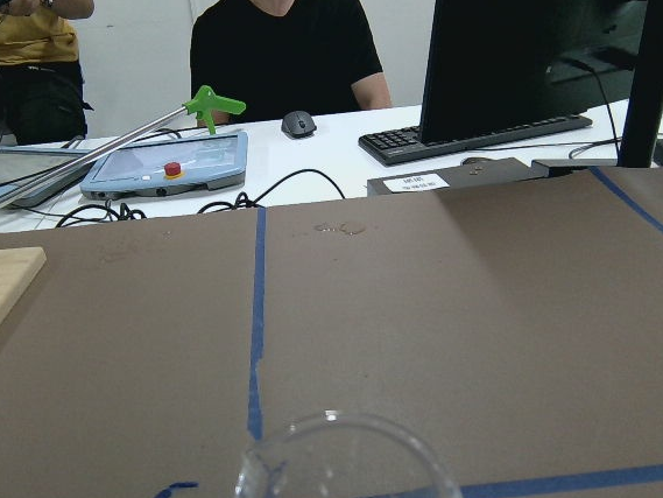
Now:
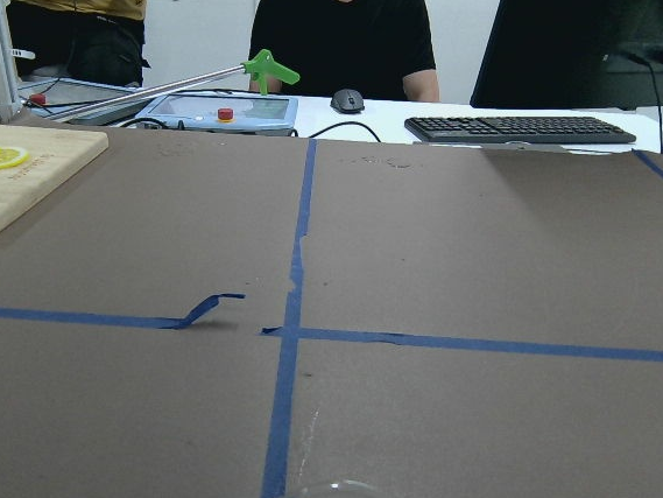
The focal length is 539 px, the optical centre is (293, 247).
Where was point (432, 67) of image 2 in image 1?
[379, 69]
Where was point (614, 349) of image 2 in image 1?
[596, 472]
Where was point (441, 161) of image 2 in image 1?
[396, 217]
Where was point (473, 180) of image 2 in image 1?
[431, 239]
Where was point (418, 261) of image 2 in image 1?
[383, 376]
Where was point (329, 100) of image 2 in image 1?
[279, 124]
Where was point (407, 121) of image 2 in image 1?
[360, 140]
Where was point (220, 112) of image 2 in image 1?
[167, 168]
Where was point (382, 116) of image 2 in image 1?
[336, 135]
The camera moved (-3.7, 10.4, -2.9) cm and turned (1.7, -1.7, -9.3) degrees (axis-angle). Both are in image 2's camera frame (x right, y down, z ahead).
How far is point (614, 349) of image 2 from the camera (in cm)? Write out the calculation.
Same point in image 1: (596, 472)
Lens distortion: small
Without the rotation = (596, 472) rotated by (-1.7, 1.7, 9.3) degrees = (579, 544)
Shift in y = 544 - 349 = 195 px
Pixels from centre = 544 - 247 = 297 px
Depth = (focal length * move down - pixels from centre * move ahead) / shift = (539 * 10.4 - 297 * (-2.9)) / 195 = (5605.6 - (-861.3)) / 195 = 6466.9 / 195 = 33.2 cm
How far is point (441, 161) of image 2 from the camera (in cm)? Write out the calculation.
Same point in image 1: (396, 217)
Lens distortion: small
Without the rotation = (396, 217) rotated by (-1.7, 1.7, 9.3) degrees = (415, 251)
Shift in y = 251 - 161 = 90 px
Pixels from centre = 251 - 247 = 4 px
Depth = (focal length * move down - pixels from centre * move ahead) / shift = (539 * 10.4 - 4 * (-2.9)) / 90 = (5605.6 - (-11.6)) / 90 = 5617.2 / 90 = 62.4 cm
